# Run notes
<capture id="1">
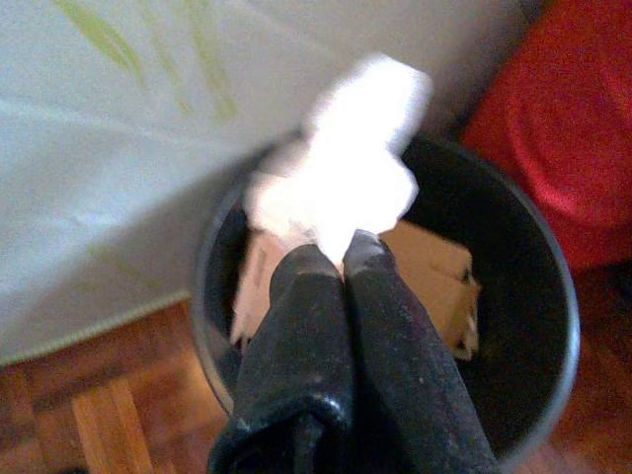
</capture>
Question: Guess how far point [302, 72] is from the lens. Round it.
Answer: 28 centimetres

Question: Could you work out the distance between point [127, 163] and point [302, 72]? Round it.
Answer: 14 centimetres

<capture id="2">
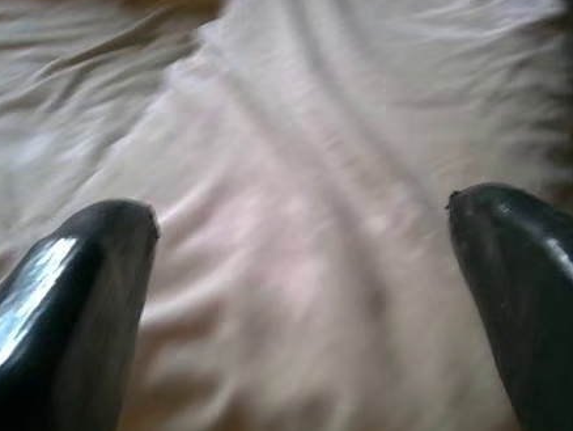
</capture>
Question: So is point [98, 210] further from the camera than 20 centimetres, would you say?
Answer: nope

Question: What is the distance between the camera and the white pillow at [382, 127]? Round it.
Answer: 36 centimetres

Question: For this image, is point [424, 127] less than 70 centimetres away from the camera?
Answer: yep

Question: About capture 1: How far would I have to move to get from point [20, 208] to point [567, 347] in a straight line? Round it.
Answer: 41 centimetres

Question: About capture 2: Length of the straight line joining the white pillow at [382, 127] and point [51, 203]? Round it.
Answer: 34 centimetres

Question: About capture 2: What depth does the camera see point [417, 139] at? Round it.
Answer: 35 centimetres

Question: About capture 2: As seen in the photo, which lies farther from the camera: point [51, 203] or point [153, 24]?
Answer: point [153, 24]

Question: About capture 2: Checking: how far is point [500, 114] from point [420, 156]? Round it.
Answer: 7 centimetres

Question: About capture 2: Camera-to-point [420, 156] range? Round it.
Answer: 33 centimetres

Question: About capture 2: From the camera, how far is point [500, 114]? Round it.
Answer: 35 centimetres

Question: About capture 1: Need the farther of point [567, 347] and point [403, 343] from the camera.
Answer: point [567, 347]

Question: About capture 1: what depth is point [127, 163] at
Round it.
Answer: 28 centimetres

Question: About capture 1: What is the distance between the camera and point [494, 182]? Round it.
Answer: 36 centimetres

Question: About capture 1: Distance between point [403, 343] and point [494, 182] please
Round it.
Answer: 35 centimetres

